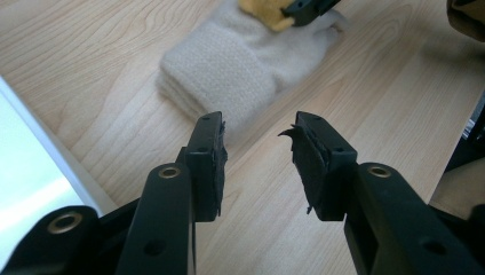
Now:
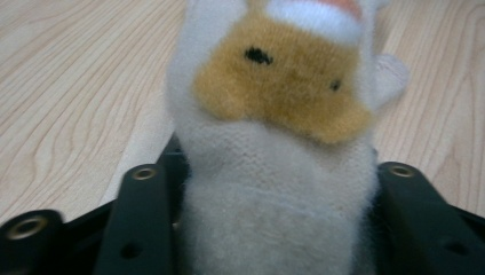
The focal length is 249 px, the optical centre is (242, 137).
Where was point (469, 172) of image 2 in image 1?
[346, 89]
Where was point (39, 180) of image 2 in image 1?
[148, 31]
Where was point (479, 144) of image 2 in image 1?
[356, 80]
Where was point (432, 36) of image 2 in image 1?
[363, 27]
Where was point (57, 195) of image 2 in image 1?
[156, 39]
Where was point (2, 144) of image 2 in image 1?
[129, 9]
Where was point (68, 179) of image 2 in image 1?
[161, 34]
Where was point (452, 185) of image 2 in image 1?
[336, 91]
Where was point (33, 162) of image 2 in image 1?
[145, 22]
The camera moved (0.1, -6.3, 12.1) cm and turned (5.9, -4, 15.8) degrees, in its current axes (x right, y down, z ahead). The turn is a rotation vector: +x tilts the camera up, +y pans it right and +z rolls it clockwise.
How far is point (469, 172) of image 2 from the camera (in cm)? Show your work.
Match in image 1: (346, 89)
Lens distortion: small
With the camera's turn undone = (346, 89) rotated by (-5.9, 4, -15.8) degrees = (351, 85)
Parallax in x = 351 - 469 = -118 px
Pixels from centre = 351 - 242 = 109 px
Depth = (focal length * move right - pixels from centre * move ahead) / parallax = (249 * 0.1 - 109 * 12.1) / (-118) = (24.9 - 1318.9) / (-118) = -1294 / (-118) = 11.0 cm
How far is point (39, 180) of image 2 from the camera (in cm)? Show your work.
Match in image 1: (148, 31)
Lens distortion: small
With the camera's turn undone = (148, 31) rotated by (-5.9, 4, -15.8) degrees = (150, 87)
Parallax in x = 150 - 39 = 111 px
Pixels from centre = 150 - 242 = -92 px
Depth = (focal length * move right - pixels from centre * move ahead) / parallax = (249 * 0.1 - (-92) * 12.1) / 111 = (24.9 - (-1113.2)) / 111 = 1138.1 / 111 = 10.3 cm
